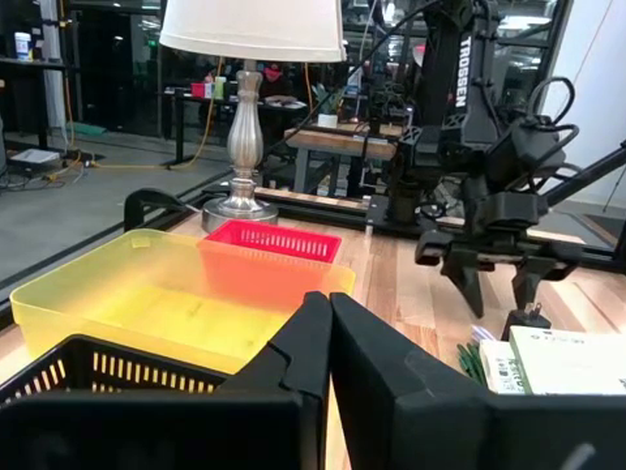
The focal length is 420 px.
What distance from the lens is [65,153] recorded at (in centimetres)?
398.9

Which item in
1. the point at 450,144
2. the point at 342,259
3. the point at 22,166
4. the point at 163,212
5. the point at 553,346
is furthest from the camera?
the point at 22,166

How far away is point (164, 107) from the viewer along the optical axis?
15.694 ft

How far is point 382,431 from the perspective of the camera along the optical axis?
63 millimetres

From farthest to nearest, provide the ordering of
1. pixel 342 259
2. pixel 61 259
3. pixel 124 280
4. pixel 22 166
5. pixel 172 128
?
pixel 172 128 → pixel 22 166 → pixel 61 259 → pixel 342 259 → pixel 124 280

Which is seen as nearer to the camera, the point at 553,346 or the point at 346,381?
the point at 346,381

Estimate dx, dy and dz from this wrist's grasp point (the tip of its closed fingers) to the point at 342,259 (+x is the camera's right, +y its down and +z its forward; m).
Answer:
(0.038, 0.016, 0.528)

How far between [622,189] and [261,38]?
13.228 ft

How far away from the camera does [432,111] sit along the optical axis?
2.209ft

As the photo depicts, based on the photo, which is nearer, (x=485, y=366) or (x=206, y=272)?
(x=485, y=366)

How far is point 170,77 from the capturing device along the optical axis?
4.36 meters

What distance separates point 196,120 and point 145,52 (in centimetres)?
89.7

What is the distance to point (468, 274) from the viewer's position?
50.2cm

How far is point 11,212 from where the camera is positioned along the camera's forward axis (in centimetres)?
290.3

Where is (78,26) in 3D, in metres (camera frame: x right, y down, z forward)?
(-2.487, -2.210, 4.352)

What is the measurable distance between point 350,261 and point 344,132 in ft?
5.16

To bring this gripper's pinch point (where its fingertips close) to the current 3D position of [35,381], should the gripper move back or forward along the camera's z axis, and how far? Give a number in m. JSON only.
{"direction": "forward", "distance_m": 0.152}

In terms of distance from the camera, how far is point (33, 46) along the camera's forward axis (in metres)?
3.44

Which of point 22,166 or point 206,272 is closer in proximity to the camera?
point 206,272

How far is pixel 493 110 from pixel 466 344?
0.33m

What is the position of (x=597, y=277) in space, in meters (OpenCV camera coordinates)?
(0.452, 0.068, 0.686)

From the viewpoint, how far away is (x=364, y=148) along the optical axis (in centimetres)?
195.4

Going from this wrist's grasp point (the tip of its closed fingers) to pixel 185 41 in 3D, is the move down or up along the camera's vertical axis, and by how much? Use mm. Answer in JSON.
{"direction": "up", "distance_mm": 260}

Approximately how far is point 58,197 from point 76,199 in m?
0.14

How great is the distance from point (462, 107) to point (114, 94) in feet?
16.28

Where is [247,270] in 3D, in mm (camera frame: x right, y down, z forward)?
(-72, 39, 459)

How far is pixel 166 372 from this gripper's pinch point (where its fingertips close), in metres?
0.22
